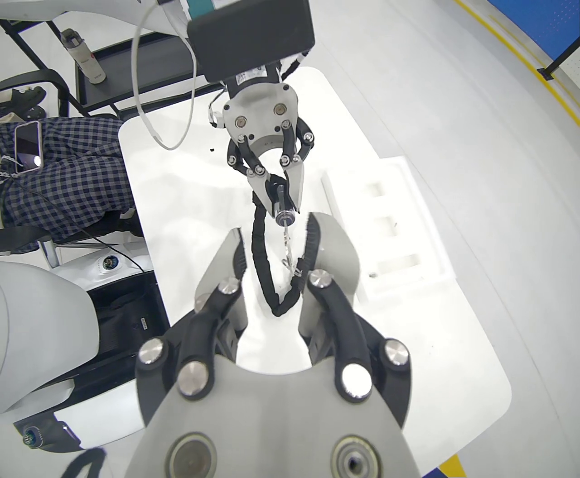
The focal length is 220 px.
- the point at (182, 178) distance to camera (millimetres): 515
- the point at (201, 302) distance to camera (millimetres): 83
- the point at (413, 139) distance to camera (millimetres): 1314
- the point at (77, 219) distance to camera (millimetres): 569
- the point at (413, 14) distance to camera (millimetres): 1694
- the point at (163, 53) distance to camera (millimetres): 886
- estimated depth of the point at (293, 193) (millimetres): 206
